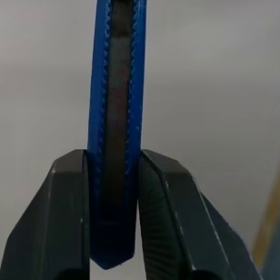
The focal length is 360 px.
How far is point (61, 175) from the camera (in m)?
0.08
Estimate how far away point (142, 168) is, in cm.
8.6
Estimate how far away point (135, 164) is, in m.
0.09
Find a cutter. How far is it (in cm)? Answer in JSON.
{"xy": [117, 103], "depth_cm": 9.2}
